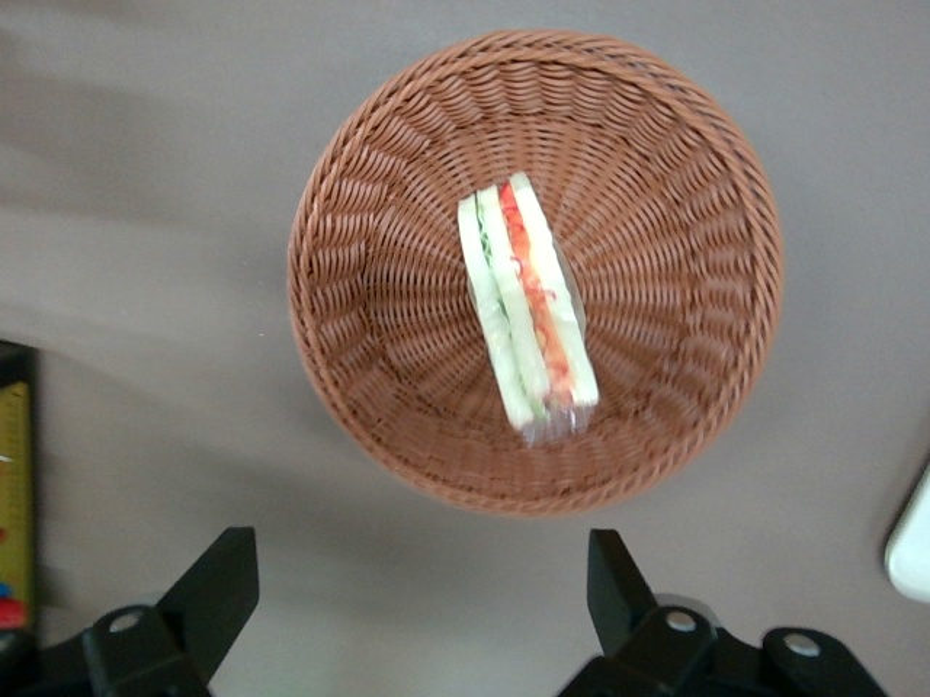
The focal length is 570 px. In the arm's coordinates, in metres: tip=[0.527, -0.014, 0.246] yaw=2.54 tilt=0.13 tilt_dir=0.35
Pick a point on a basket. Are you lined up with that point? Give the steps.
Basket: pixel (650, 185)
Where the gripper would land: (474, 340)
Gap right in the image ≈ 0.112 m
Gap up in the image ≈ 0.101 m
Image right, in the arm's axes = (cos(yaw), sin(yaw)) = (cos(2.54), sin(2.54)) = (-0.824, 0.566)
Image up, in the arm's axes = (-sin(yaw), cos(yaw)) = (-0.566, -0.824)
Move = gap right × image right + gap up × image up = 0.112 × (-0.824, 0.566) + 0.101 × (-0.566, -0.824) = (-0.149, -0.020) m
Goal = tip + move = (0.527, -0.014) + (-0.149, -0.020) = (0.378, -0.034) m
Distance to move = √((-0.149)² + (-0.020)²) = 0.150 m
Lined up (within 0.02 m)? 0.150 ≥ 0.02, so no
